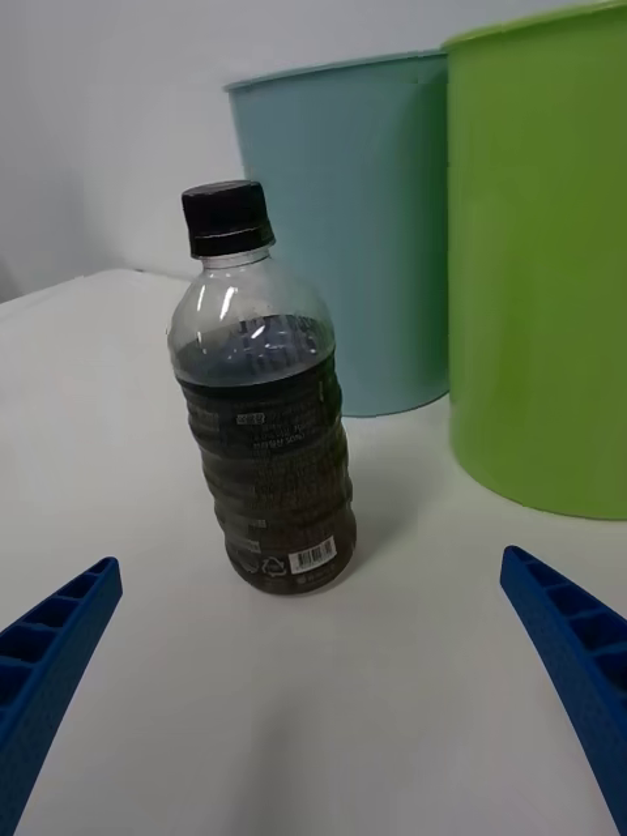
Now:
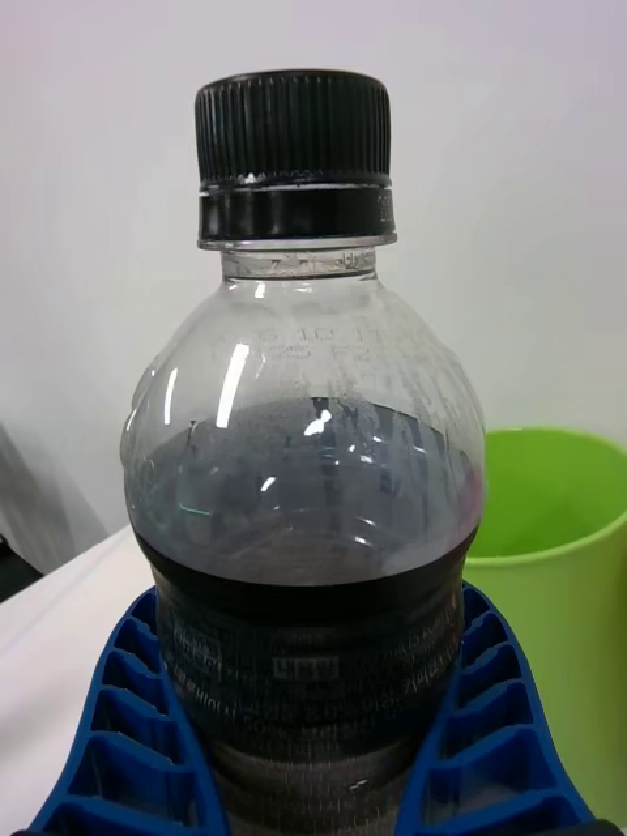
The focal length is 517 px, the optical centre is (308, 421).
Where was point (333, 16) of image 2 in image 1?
out of view
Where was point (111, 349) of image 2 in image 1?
[52, 36]
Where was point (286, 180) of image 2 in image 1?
moved
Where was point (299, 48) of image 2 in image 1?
out of view
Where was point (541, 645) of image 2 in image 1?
out of view
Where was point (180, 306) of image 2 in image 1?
out of view
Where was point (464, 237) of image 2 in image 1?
out of view
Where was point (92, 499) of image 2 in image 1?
[21, 278]
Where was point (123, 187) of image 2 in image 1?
out of view
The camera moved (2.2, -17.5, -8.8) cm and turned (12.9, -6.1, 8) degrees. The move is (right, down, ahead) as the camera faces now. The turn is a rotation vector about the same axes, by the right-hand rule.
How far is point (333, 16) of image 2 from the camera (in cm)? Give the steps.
Same point in image 1: out of view, so can't triangulate
Depth by eye ≈ 39.8 cm
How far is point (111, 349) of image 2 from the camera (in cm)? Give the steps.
Same point in image 1: (52, 36)
Lens distortion: too large to triangulate
Depth by eye ≈ 89.8 cm
